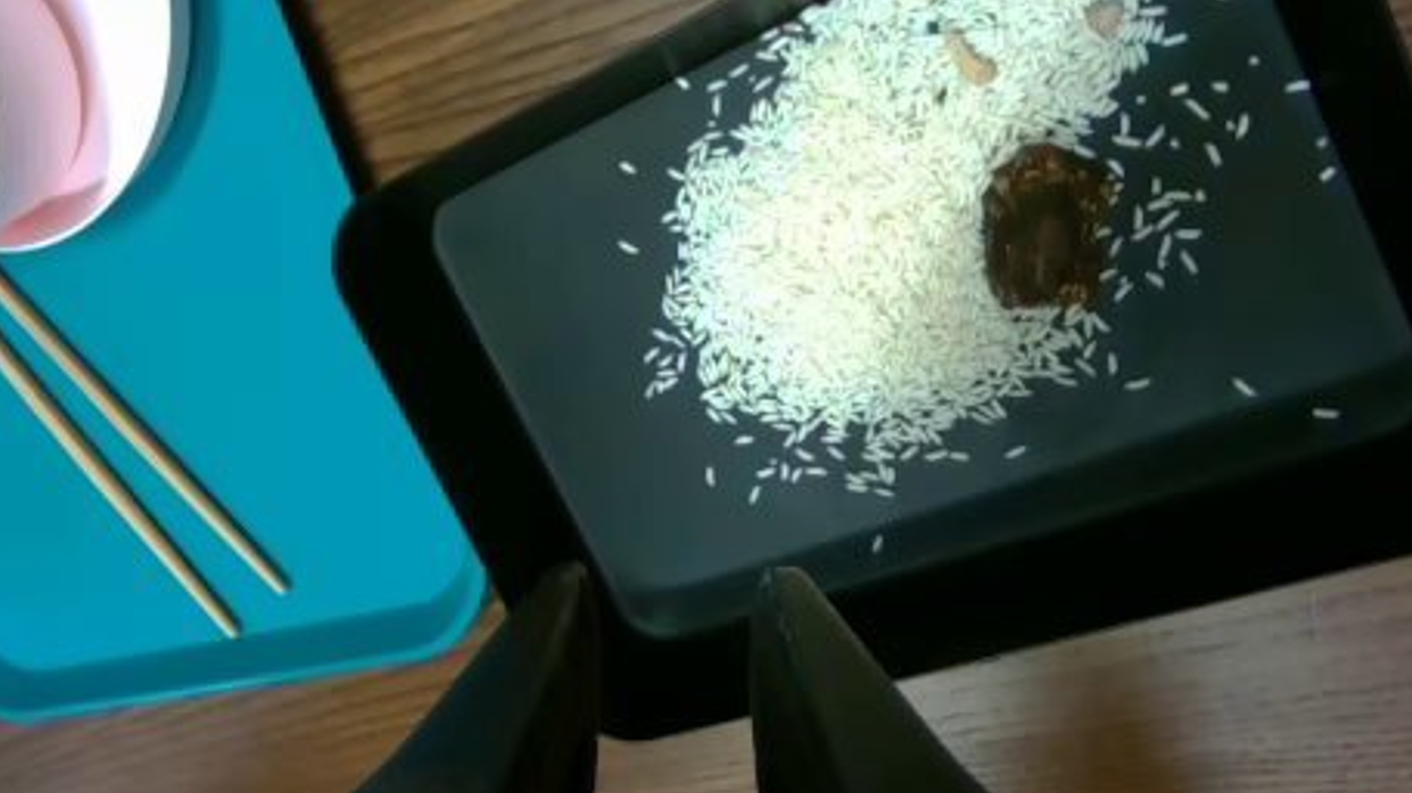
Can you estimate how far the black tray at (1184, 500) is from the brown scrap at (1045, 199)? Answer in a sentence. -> The distance is about 0.095 m.
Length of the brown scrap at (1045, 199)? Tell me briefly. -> Somewhere around 0.043 m.
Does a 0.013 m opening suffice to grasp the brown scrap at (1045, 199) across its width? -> Nope
